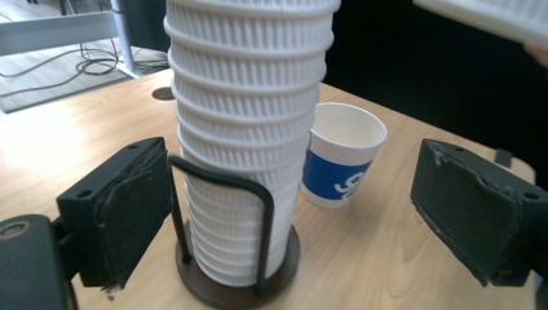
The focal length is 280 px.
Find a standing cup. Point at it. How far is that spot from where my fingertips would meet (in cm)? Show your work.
Where the fingertips would meet: at (286, 143), depth ≈ 10.8 cm
Standing cup: at (347, 160), depth ≈ 25.1 cm
Ahead = object depth - fingertip depth = 25.1 - 10.8 = 14.3 cm
Right of the fingertips ≈ 6.0 cm
Down from the fingertips ≈ 1.0 cm
Total distance = √(ahead² + right² + down²) = √(14.3² + 6.0² + 1.0²) = 15.5 cm
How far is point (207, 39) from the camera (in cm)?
10.4
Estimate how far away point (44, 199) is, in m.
0.27
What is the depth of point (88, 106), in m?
0.41
